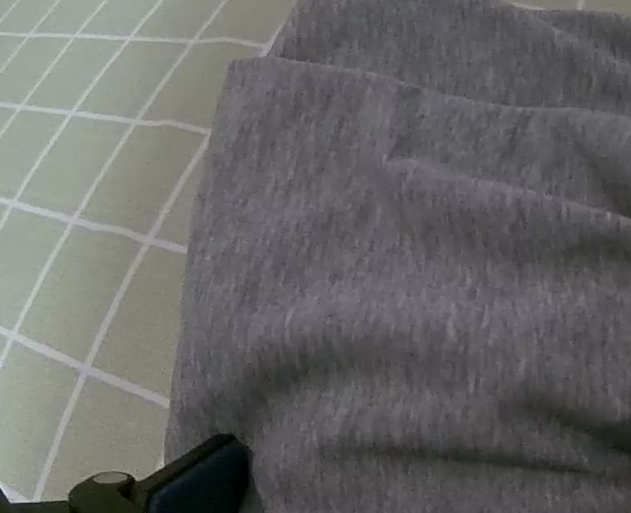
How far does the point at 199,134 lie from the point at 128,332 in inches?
3.05

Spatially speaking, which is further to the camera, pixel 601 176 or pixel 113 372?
pixel 113 372

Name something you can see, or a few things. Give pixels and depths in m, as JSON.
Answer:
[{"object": "green checked bed sheet", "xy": [62, 121], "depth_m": 0.252}]

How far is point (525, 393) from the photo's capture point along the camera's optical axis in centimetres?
12.6

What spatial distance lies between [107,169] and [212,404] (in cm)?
11.8

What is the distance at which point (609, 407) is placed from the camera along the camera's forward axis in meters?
0.12

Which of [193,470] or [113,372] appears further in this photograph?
[113,372]

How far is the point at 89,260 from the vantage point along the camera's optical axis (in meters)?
0.21

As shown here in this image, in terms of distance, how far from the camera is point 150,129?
0.23 m

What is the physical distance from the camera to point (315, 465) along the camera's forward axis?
0.448 ft

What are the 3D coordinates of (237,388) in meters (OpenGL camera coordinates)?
(-0.019, -0.031, -0.148)

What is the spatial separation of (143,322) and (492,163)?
115 millimetres

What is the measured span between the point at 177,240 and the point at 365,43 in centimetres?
9.2

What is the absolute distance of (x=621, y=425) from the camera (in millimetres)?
119

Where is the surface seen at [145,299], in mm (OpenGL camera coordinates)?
(-55, -13, -196)

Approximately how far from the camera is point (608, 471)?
123mm

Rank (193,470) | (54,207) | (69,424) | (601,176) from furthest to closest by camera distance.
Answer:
(54,207)
(69,424)
(601,176)
(193,470)

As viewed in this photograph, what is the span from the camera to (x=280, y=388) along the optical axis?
14.6 centimetres
